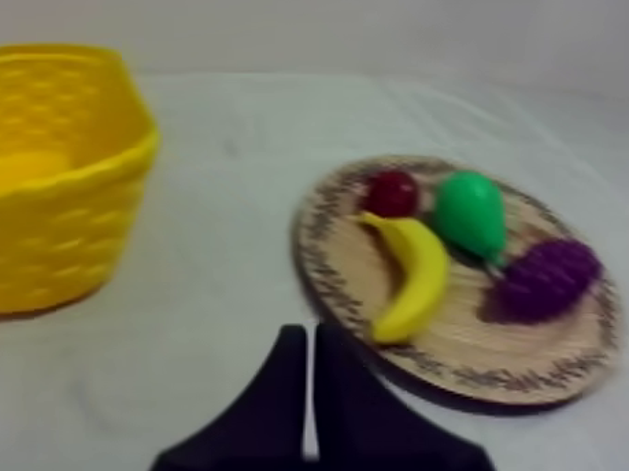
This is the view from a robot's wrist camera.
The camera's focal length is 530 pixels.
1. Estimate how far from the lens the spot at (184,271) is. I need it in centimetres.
39.5 cm
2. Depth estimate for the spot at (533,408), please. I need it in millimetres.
353 mm
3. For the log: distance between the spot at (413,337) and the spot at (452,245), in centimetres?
13.9 cm
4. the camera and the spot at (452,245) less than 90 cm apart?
yes
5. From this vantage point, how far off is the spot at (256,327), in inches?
14.5 in
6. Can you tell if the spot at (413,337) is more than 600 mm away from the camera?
no
